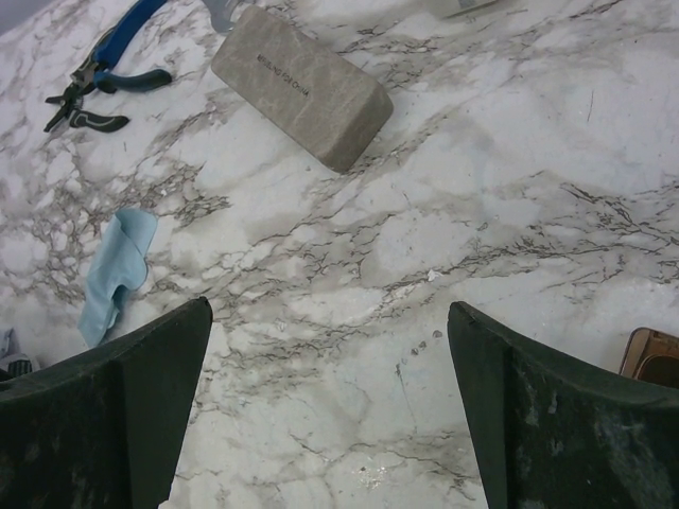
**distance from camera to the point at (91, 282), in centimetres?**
39.9 cm

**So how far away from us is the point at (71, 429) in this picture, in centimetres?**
7.5 cm

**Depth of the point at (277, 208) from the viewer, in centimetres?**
33.8 cm

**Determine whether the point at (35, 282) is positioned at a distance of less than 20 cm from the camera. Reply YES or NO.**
NO

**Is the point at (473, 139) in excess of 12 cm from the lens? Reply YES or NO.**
YES

